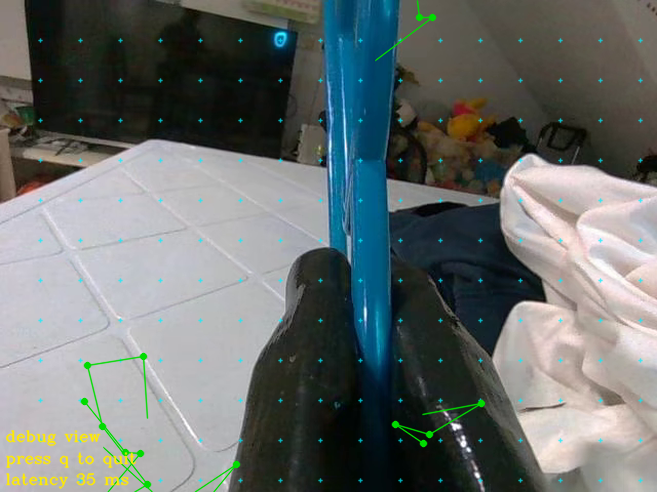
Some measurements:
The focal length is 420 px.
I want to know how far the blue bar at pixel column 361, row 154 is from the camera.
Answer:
approximately 7.7 cm
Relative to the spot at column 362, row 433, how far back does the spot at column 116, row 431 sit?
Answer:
approximately 11.9 cm
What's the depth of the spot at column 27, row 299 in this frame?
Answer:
approximately 24.8 cm
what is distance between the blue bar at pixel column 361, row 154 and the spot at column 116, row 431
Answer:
approximately 17.4 cm
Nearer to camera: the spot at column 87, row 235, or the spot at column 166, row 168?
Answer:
the spot at column 87, row 235
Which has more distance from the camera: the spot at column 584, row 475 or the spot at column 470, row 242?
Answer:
the spot at column 470, row 242
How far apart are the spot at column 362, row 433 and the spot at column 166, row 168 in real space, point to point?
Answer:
approximately 56.2 cm
